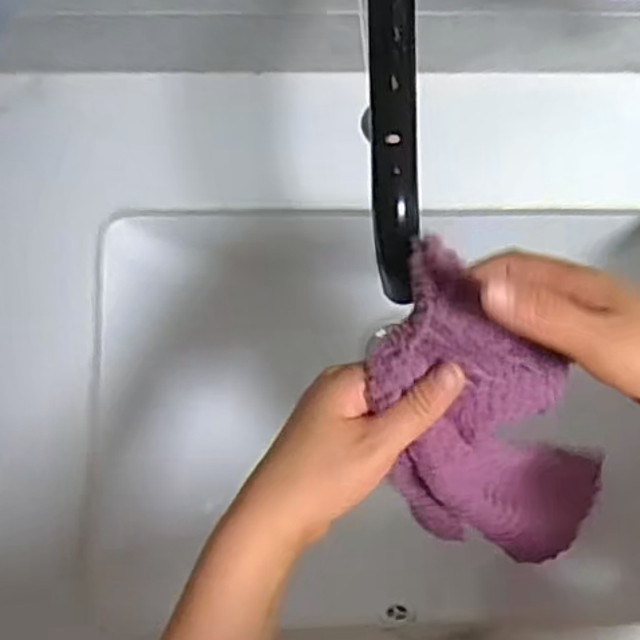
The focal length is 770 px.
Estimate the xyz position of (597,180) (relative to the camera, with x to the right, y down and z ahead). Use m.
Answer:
(0.206, -0.102, 0.568)

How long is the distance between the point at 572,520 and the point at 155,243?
0.378m

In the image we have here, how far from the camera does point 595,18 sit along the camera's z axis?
527 mm

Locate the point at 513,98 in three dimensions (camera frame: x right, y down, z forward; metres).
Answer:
(0.141, -0.157, 0.570)

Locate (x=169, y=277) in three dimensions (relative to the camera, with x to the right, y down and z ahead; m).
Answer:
(-0.114, -0.029, 0.640)

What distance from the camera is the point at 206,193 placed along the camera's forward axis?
610mm

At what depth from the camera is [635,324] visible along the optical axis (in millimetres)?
325

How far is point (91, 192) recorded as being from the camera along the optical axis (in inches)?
23.81

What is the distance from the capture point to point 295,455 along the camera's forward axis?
0.354 meters

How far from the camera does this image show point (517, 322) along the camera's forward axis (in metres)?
0.321

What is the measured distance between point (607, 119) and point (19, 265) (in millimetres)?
435

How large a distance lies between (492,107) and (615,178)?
4.11 inches

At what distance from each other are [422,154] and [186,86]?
0.176 m

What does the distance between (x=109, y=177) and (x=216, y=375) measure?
177 mm

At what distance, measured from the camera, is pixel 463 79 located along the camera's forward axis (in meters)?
0.566

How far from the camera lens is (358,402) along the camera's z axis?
36.1 centimetres

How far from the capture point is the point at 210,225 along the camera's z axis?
2.193 feet

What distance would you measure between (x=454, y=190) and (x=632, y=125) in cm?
14.3
